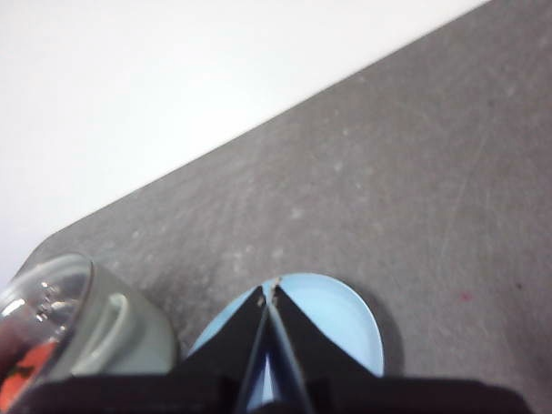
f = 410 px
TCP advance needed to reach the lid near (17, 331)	274 millimetres
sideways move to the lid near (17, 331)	left: 283 millimetres
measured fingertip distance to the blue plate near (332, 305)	248 millimetres
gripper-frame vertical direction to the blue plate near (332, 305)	down
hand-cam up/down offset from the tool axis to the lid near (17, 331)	down: 218 millimetres
